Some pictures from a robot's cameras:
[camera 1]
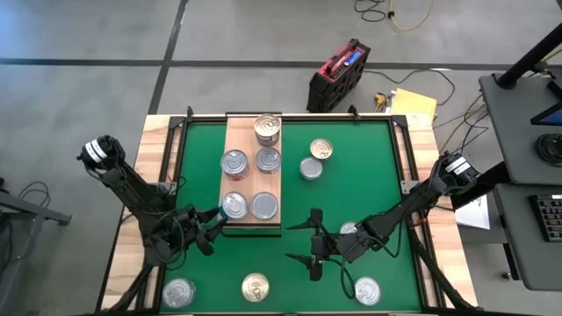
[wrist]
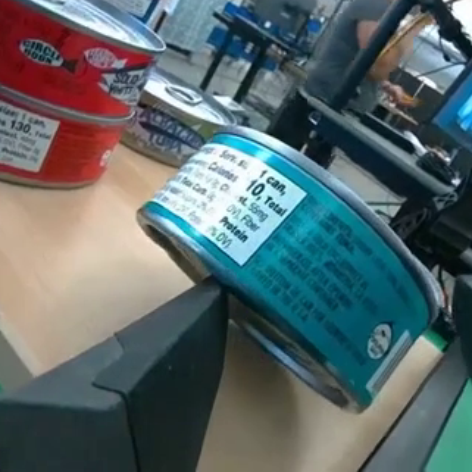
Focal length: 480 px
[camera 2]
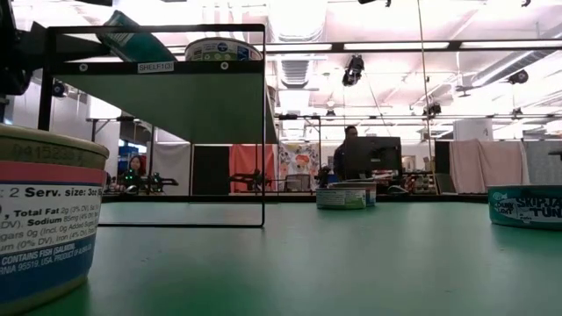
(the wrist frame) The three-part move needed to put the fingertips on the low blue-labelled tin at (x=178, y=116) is 7.7 centimetres to the left, 1.5 centimetres up and 16.7 centimetres forward.
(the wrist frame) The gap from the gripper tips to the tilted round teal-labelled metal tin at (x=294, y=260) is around 1.7 centimetres.
